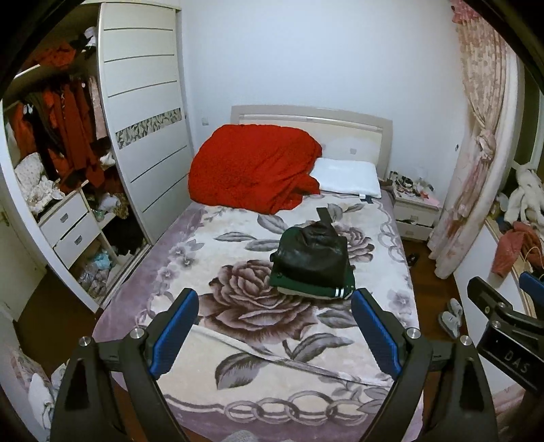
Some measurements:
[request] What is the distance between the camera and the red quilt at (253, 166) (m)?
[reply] 1.16
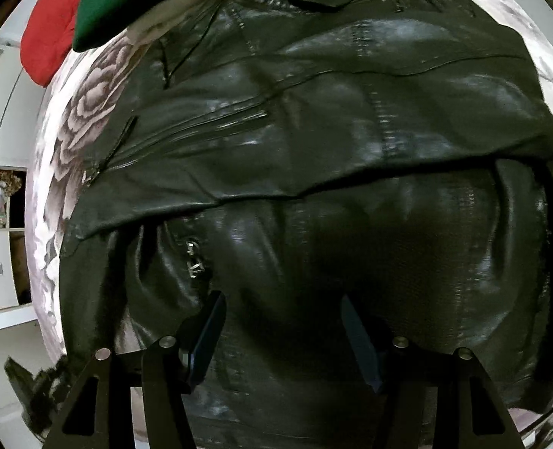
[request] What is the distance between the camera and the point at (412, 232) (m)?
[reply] 0.15
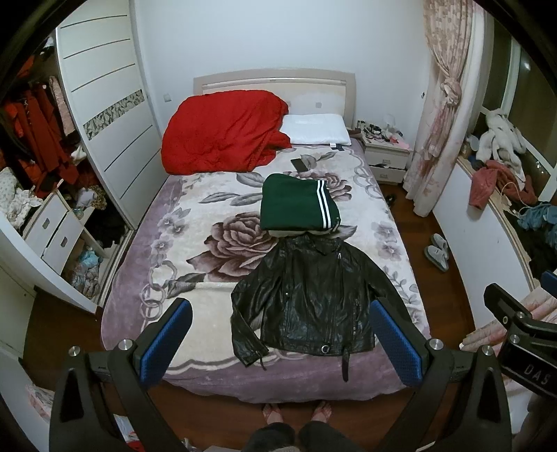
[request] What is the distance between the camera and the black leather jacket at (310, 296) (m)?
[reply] 1.03
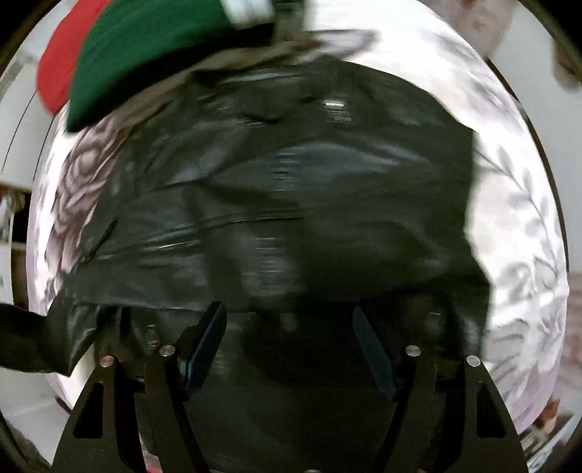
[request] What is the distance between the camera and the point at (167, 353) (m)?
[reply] 0.07
